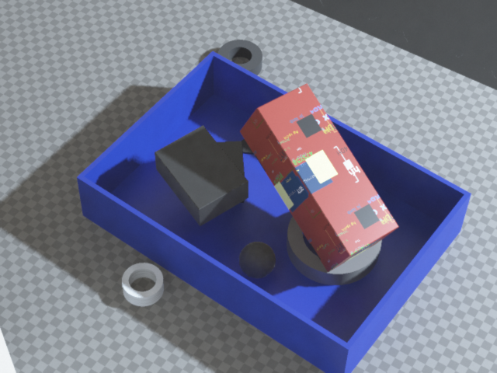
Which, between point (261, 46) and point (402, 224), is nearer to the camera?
point (402, 224)

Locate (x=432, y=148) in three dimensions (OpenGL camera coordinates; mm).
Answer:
(238, 50, -1458)

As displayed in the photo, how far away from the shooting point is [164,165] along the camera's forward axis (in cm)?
131.3

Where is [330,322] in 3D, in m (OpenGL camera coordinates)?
(0.093, -0.155, -1.291)

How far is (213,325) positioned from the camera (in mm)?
1288

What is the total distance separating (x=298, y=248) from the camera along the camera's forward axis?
4.345ft

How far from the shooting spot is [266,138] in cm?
127.9

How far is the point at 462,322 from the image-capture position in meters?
1.298

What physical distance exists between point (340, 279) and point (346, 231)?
89 mm

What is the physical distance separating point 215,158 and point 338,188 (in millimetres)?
153

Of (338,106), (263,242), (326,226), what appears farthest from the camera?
(338,106)

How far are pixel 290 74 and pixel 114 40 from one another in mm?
250

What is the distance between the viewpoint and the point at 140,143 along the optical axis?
4.595 ft

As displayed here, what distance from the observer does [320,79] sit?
152.8 cm

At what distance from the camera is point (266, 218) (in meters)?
1.379

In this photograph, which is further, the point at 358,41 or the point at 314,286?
the point at 358,41

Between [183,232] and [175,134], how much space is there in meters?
0.157

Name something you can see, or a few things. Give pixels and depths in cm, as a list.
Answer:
- ball (257, 259): 129.5 cm
